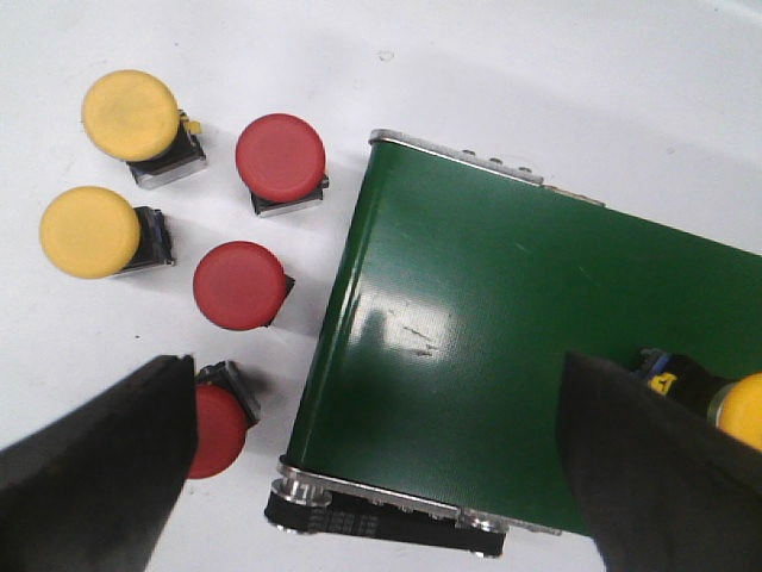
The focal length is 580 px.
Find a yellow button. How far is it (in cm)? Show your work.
Position in the image: (88, 227)
Opposite edges: (90, 186), (90, 277)
Size in pixels = 277 - 186 = 91 px
Actual size ≈ 3.7 cm
Distance = focal length × actual size / size in pixels = 580 × 3.7 / 91 = 23.6 cm
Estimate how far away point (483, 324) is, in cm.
27.1
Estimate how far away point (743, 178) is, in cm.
36.6
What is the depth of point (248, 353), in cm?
32.0
